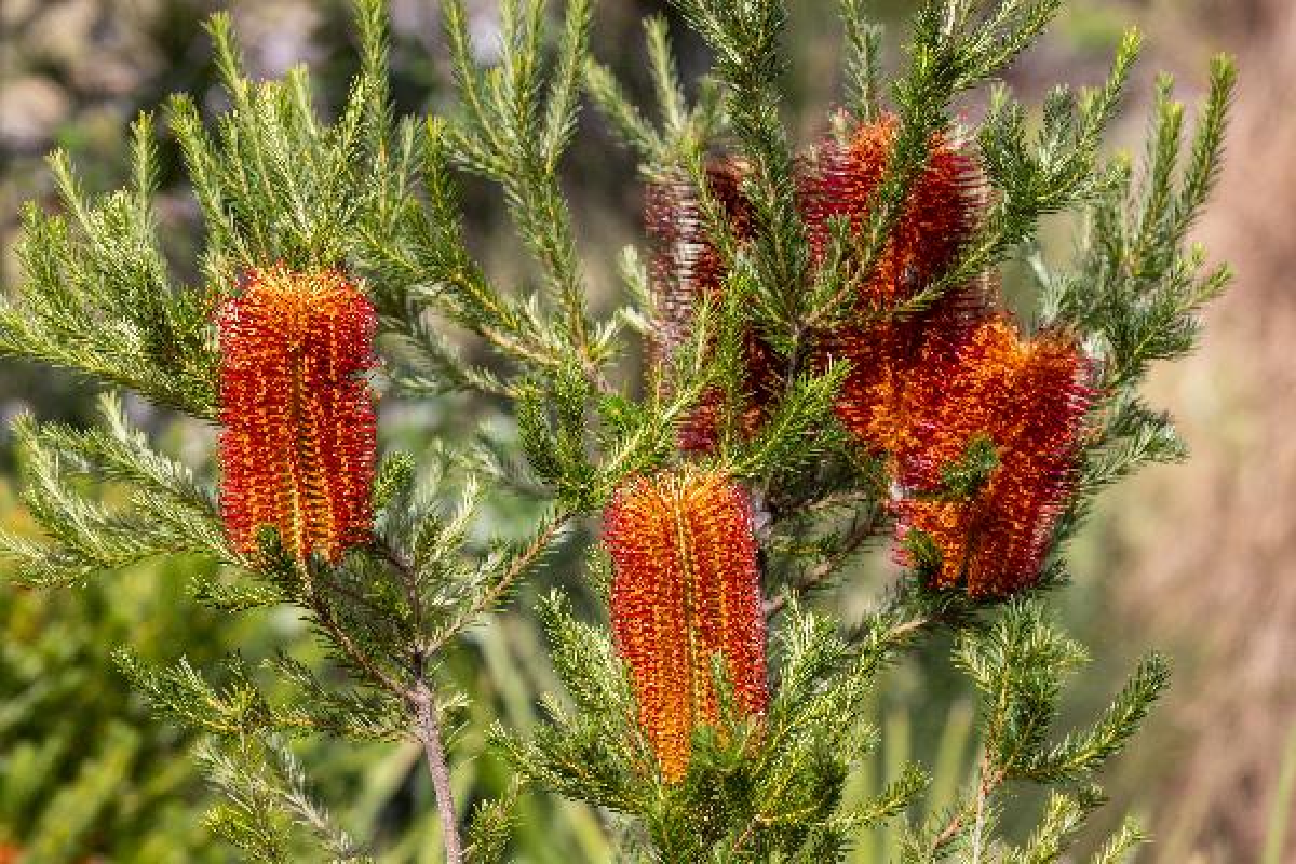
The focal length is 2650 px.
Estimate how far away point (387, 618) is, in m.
1.122
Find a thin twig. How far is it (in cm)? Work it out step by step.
Position in the image: (502, 582)
Opposite edges: (426, 653), (571, 515)
Apparent size = √((571 − 426)² + (653 − 515)²) = 200 px
True size ≈ 8.5 cm
Depth = focal length × true size ÷ apparent size = 2650 × 8.5 ÷ 200 = 112.6 cm
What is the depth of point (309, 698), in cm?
114.9
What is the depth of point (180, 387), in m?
1.090
